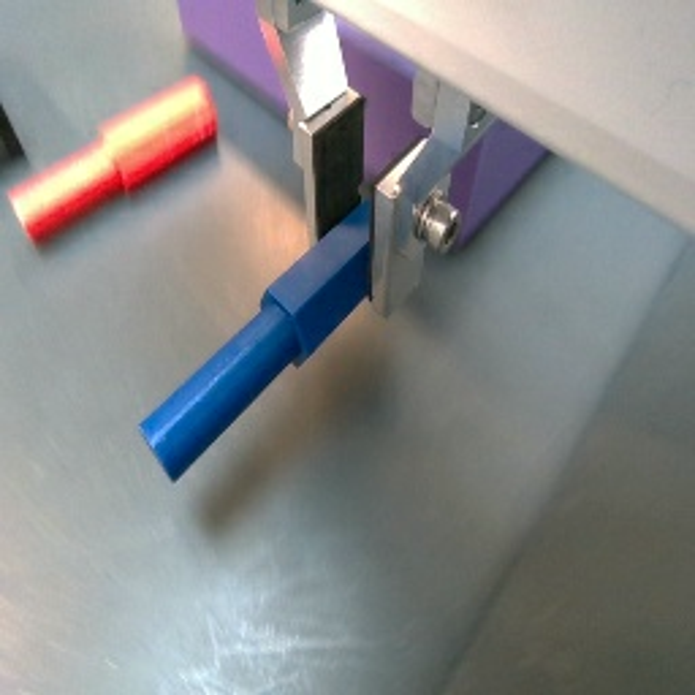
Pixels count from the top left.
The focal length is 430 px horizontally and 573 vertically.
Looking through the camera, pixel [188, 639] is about 12.1 cm away.
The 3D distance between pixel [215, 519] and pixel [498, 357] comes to 11.5 cm.
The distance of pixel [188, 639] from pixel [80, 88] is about 26.4 cm.
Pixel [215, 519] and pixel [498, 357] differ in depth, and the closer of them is pixel [215, 519].
